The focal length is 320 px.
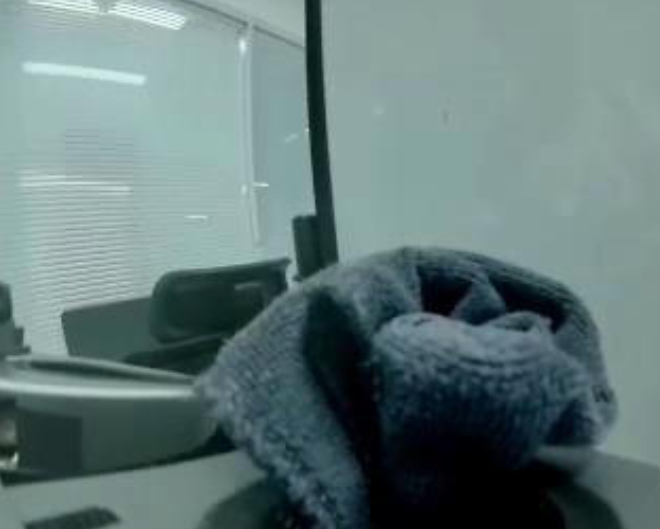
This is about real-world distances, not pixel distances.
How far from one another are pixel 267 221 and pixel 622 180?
169.6cm

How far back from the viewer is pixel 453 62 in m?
0.18

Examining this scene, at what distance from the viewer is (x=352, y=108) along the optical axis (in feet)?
0.81

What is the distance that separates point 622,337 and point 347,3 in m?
0.33

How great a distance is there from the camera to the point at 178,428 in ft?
0.38

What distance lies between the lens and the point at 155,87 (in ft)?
4.37

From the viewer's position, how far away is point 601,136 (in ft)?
0.39

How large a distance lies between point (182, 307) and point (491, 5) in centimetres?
68.5

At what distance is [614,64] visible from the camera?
0.351 ft

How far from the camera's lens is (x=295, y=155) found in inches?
72.65

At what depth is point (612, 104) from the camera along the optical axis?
0.11m

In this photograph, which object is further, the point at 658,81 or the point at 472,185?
the point at 472,185

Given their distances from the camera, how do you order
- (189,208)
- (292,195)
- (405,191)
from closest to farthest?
(405,191) → (189,208) → (292,195)

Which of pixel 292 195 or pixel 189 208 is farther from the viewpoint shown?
pixel 292 195

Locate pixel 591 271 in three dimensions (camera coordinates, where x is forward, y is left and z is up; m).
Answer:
(0.131, -0.135, -0.004)

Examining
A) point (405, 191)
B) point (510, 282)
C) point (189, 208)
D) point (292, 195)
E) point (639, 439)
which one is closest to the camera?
point (510, 282)

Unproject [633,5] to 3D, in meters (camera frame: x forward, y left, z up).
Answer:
(0.091, -0.149, 0.143)

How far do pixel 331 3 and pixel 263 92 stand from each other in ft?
5.42

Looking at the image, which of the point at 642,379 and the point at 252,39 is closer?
the point at 642,379

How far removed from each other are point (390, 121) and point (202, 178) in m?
1.46

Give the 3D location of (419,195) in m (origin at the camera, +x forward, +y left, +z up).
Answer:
(0.209, -0.060, 0.048)

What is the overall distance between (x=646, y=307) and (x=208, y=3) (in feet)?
6.83

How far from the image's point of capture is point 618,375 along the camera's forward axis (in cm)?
12.2
